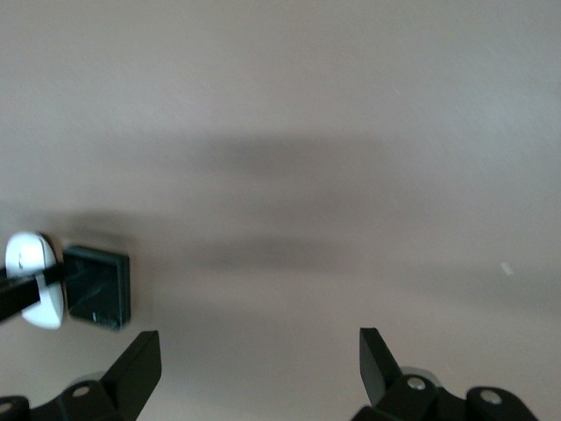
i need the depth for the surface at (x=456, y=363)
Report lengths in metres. 0.279
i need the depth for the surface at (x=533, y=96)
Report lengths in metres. 0.223
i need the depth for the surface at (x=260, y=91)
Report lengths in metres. 0.272
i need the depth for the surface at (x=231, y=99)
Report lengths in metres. 0.281
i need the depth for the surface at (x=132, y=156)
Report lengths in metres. 0.320
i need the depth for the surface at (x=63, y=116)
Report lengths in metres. 0.332
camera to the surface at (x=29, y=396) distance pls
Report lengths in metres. 0.454
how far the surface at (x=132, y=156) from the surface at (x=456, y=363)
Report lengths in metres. 0.340
